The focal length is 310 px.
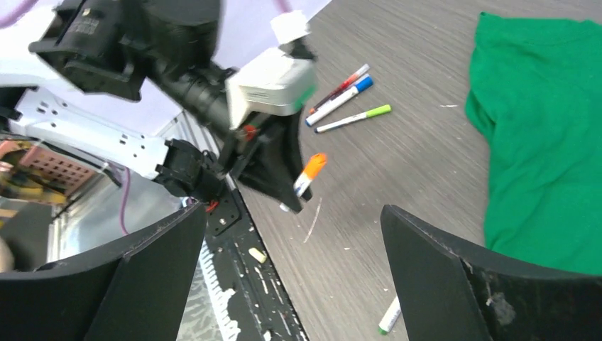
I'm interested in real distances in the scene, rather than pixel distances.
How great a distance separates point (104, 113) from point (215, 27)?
64.2cm

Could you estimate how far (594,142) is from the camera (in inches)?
13.66

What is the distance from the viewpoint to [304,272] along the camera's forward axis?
47.1 centimetres

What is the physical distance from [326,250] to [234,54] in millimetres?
552

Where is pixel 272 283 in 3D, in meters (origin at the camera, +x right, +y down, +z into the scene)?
(-0.040, 0.173, 0.488)

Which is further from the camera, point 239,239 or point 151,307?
point 239,239

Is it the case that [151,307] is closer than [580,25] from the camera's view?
Yes

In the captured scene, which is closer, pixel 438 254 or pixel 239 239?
pixel 438 254

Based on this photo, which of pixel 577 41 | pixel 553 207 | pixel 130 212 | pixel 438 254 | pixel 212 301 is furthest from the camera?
pixel 130 212

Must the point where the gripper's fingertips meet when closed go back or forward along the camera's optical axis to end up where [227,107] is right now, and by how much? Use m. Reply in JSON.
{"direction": "forward", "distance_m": 0.127}

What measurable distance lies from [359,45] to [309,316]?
20.06 inches

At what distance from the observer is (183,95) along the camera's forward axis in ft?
0.919

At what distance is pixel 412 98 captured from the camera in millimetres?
509

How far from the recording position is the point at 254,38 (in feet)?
2.510

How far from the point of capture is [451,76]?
1.614ft

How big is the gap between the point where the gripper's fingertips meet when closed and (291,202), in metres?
0.185

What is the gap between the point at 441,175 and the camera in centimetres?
43.5

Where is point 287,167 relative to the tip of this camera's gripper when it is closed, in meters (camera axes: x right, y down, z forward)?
(-0.006, -0.025, 0.158)

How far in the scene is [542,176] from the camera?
34.7 centimetres

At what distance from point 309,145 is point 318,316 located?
288 mm

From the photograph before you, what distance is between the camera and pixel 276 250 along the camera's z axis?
510 millimetres

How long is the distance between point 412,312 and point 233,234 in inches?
19.01

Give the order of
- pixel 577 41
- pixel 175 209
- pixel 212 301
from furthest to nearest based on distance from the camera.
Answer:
pixel 175 209 → pixel 212 301 → pixel 577 41

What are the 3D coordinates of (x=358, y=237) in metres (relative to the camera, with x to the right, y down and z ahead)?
(0.091, 0.093, 0.453)

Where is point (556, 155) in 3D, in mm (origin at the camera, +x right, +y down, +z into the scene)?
(301, -21, 353)

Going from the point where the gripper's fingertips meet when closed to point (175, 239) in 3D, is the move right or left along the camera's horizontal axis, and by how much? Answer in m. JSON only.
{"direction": "left", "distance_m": 0.042}

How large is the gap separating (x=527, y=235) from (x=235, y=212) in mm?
444
